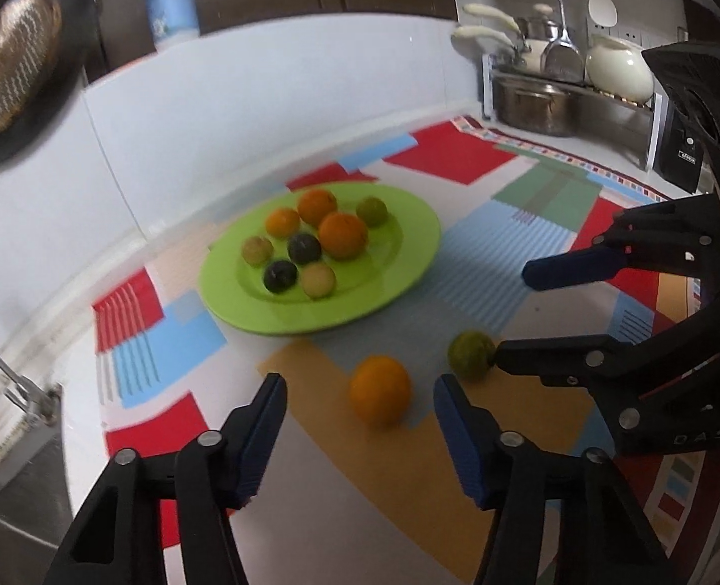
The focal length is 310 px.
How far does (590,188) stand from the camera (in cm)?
31.7

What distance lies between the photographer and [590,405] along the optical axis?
0.439ft

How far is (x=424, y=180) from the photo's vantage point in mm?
366

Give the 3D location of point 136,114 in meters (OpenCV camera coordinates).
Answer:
(-0.239, -0.194, 0.224)

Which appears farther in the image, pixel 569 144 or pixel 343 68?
pixel 569 144

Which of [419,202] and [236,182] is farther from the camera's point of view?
[236,182]

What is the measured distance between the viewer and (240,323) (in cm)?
20.1

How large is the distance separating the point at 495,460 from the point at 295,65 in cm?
43.8

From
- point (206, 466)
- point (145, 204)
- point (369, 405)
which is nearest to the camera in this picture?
point (206, 466)

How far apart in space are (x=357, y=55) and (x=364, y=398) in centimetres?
46.0

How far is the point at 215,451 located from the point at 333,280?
165 millimetres

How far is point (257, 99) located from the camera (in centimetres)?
31.3

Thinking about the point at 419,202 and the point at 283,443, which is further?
the point at 419,202

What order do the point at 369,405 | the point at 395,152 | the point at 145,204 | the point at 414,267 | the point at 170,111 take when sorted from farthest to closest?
the point at 395,152, the point at 145,204, the point at 170,111, the point at 414,267, the point at 369,405

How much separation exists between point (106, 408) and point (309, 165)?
36.9 centimetres

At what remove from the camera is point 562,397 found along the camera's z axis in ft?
0.47

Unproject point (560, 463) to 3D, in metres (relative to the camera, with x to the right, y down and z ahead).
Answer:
(0.053, 0.045, 0.059)

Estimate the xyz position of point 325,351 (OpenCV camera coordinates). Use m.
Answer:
(-0.022, 0.038, 0.197)

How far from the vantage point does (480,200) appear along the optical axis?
0.31m

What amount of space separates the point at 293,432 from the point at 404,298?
4.75 inches

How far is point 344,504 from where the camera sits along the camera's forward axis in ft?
0.41

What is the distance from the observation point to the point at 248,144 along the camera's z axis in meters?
0.34

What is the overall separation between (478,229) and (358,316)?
6.21 inches
